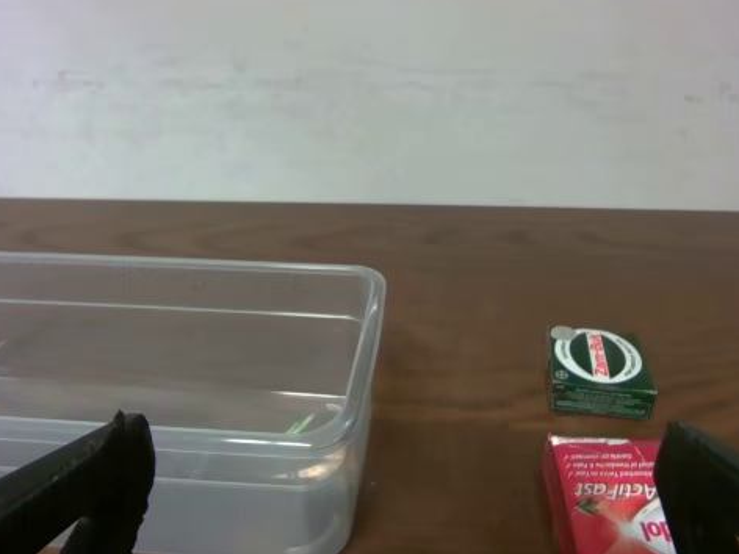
Operator: Checking: how far is pixel (447, 445) from pixel (255, 44)? (in cm)
Robot: 44.3
Operator: Depth reading at pixel (500, 503)? (in cm)
Robot: 26.8
Operator: Seen from the camera, which is farther off, pixel (609, 113) or pixel (348, 404)?
Robot: pixel (609, 113)
Operator: closest to cam between pixel (602, 147) and pixel (94, 330)?
Robot: pixel (94, 330)
Operator: Pixel (255, 44) is how far from the camera? (in cm)
Robot: 53.2
Operator: Give me the depth of pixel (447, 445). (in cm)
Robot: 30.4
Operator: how far is it pixel (609, 113) to pixel (94, 330)
(in cm)
Robot: 51.8
